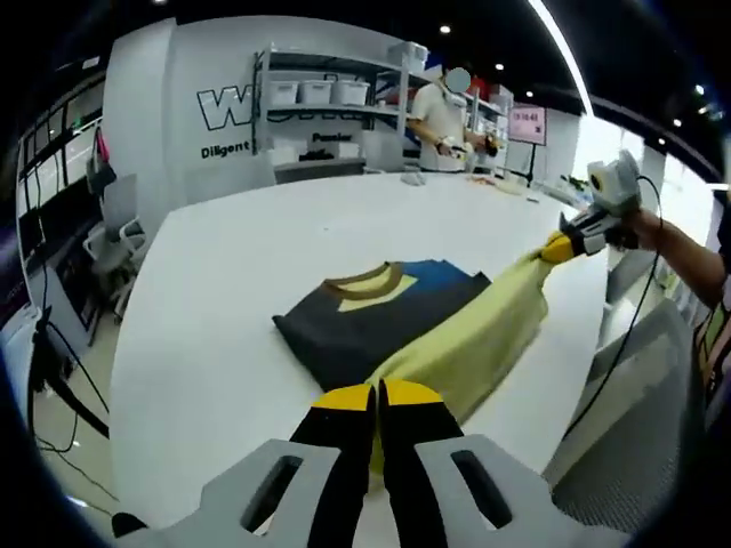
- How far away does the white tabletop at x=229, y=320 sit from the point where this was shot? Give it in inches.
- I'd say 11.6 in.
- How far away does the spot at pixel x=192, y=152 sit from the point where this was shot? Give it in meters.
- That's 1.691 m.
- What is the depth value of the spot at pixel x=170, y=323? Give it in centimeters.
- Around 26.8 cm.
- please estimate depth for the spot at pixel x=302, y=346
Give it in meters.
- Its depth is about 0.255 m.
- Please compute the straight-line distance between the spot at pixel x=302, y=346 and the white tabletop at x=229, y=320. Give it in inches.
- About 5.1 in, straight-line.
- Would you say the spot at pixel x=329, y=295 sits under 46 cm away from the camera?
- Yep
